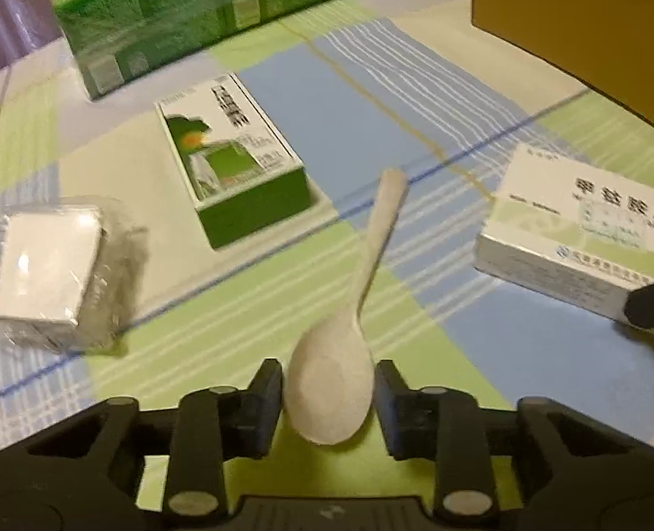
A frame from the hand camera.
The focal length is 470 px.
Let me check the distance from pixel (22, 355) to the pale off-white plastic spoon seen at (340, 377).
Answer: Just about 167 millimetres.
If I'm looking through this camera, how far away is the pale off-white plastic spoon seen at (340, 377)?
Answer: I'd say 163 millimetres.
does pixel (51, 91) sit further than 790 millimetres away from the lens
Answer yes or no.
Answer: No.
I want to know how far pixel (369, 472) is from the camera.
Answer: Around 158 millimetres.
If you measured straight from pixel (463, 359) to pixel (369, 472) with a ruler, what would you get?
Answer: Close to 59 millimetres.
